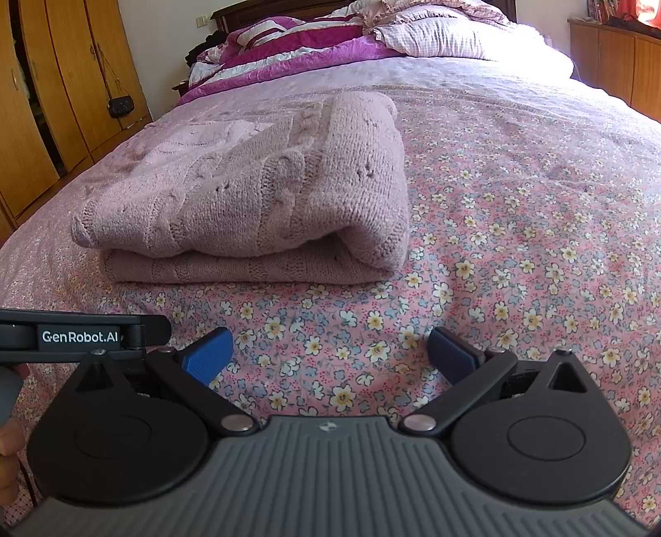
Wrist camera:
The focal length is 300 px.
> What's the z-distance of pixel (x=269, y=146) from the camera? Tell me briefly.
It's roughly 20.6 centimeters from the lens.
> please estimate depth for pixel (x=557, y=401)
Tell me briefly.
Maybe 5.2 centimeters.
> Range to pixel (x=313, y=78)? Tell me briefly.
Roughly 87.3 centimeters.
